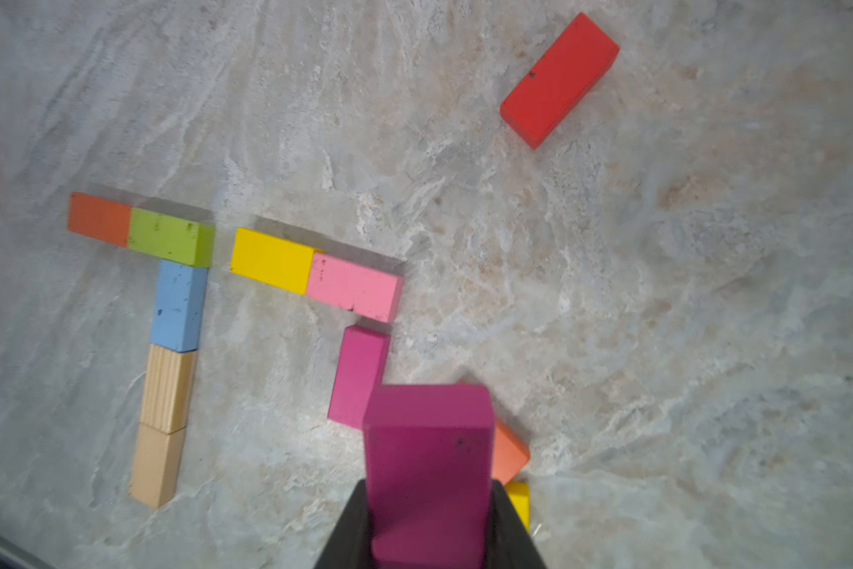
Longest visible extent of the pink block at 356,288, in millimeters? 63 mm
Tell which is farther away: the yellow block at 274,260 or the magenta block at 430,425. the yellow block
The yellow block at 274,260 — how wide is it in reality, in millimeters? 31 mm
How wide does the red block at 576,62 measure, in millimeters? 32 mm
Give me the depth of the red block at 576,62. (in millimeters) 194 mm
